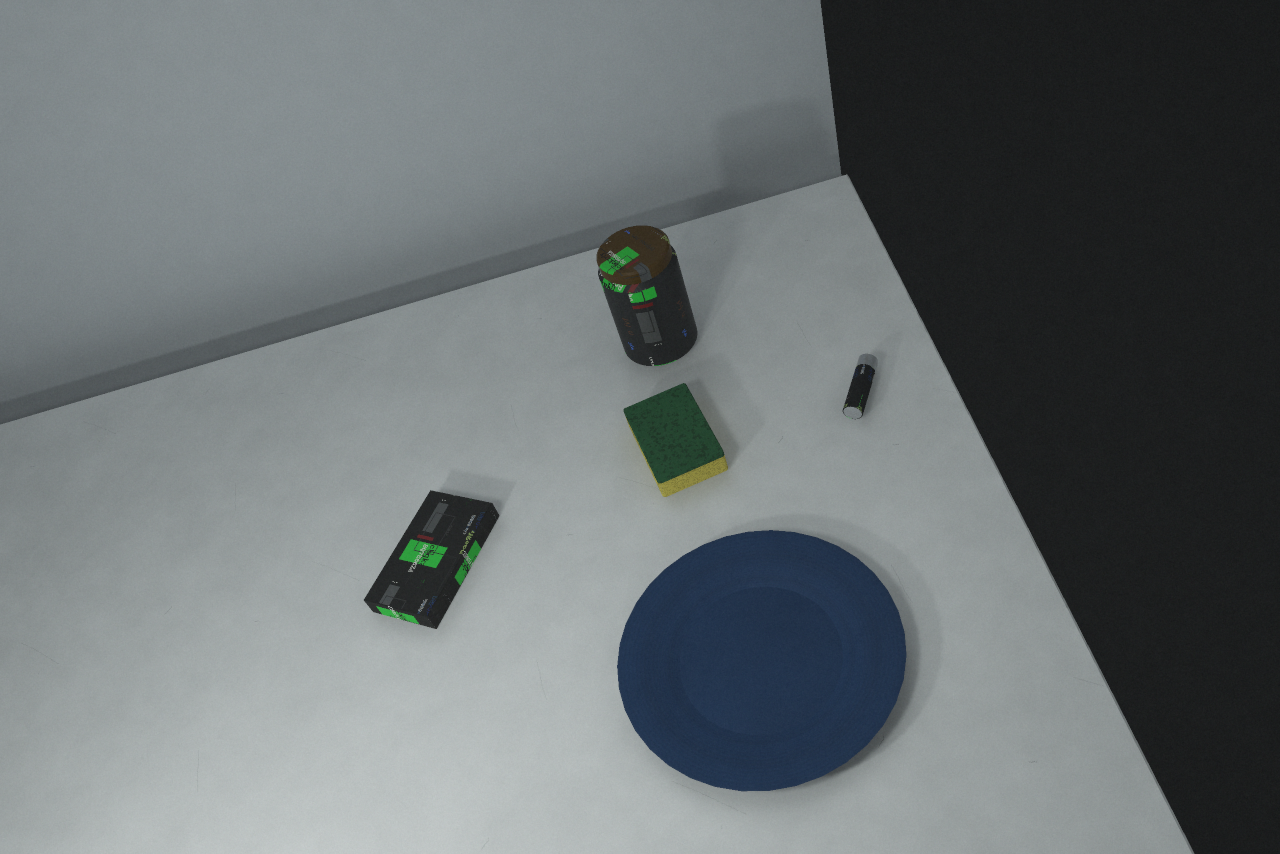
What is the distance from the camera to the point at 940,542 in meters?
0.86

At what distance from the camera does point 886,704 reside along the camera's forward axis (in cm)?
76.7

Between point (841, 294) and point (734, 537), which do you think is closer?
point (734, 537)

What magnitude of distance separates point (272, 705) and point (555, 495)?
0.30 metres

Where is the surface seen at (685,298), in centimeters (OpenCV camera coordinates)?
(4.4, -12.4, 103.1)

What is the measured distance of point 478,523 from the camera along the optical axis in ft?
3.15

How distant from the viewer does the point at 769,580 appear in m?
0.87

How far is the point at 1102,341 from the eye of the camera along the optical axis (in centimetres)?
190.1

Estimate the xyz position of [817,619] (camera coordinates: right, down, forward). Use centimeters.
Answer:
(13.9, 15.0, 83.8)

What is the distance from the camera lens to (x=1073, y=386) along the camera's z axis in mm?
1852

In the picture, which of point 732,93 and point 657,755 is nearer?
point 657,755

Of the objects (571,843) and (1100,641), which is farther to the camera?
(1100,641)

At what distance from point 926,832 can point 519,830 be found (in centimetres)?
29.0

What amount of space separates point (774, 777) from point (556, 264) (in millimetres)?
657

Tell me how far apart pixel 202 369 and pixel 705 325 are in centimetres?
59.4

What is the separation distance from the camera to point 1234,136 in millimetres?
2161

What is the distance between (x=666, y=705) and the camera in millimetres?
814
